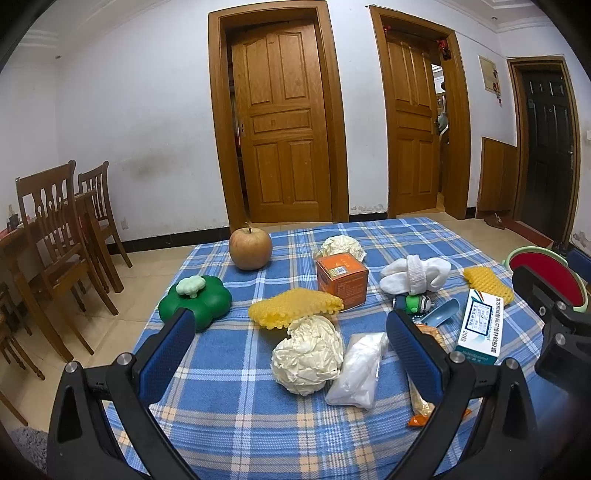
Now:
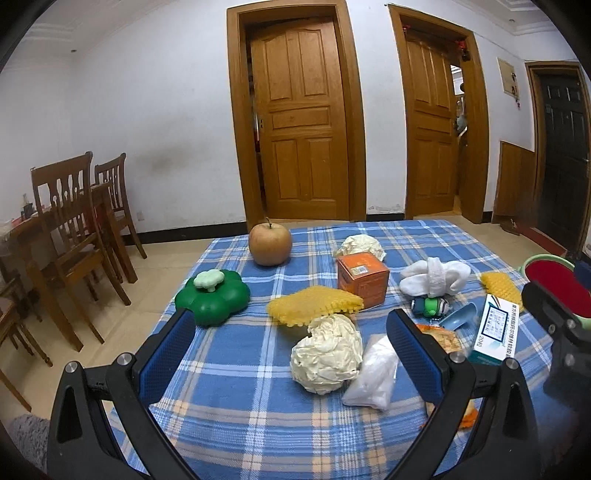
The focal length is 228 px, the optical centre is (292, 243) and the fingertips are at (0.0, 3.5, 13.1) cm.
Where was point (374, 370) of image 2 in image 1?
[355, 369]
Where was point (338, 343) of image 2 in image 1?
[317, 344]
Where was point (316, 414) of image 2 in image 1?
[301, 415]
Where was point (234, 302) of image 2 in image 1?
[216, 307]
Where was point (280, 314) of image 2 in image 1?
[259, 317]
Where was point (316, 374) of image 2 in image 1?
[296, 375]
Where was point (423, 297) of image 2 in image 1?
[404, 295]
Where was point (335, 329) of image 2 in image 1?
[314, 330]
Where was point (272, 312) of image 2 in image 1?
[253, 316]
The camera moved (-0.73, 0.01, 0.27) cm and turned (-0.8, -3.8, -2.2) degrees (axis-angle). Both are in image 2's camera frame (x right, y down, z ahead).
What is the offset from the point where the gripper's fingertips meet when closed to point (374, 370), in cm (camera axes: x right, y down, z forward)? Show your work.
Match in image 1: (355, 369)
Lens distortion: too large to triangulate
Depth ~ 14.3 cm
Right of the camera ~ 6.1 cm
Down from the camera ~ 9.4 cm
Offset = (right, down, depth) - fingertips = (6.1, 9.4, 14.3) - (0.0, 3.5, 13.1) = (6.1, 5.9, 1.2) cm
Between the fingers? no
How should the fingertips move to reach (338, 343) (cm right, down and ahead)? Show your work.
Match in image 1: (317, 344)
Lens distortion: too large to triangulate
Depth ~ 14.9 cm
Right of the camera ~ 3.3 cm
Down from the camera ~ 7.1 cm
Offset = (right, down, depth) - fingertips = (3.3, 7.1, 14.9) - (0.0, 3.5, 13.1) = (3.3, 3.6, 1.8) cm
Between the fingers? no
